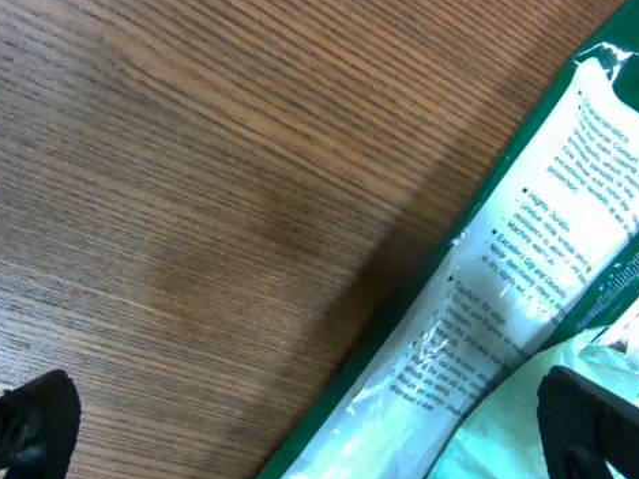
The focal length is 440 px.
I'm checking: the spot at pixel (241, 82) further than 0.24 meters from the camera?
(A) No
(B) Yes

(A)

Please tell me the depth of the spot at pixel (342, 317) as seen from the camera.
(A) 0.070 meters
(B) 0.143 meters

(B)

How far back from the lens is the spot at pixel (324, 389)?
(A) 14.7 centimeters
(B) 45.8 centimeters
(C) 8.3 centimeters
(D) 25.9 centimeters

(A)

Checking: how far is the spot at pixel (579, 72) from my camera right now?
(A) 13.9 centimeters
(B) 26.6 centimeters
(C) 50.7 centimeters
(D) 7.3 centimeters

(A)

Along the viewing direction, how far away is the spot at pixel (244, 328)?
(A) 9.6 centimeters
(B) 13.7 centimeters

(B)

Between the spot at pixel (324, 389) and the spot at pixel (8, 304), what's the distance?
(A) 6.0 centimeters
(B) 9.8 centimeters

(B)

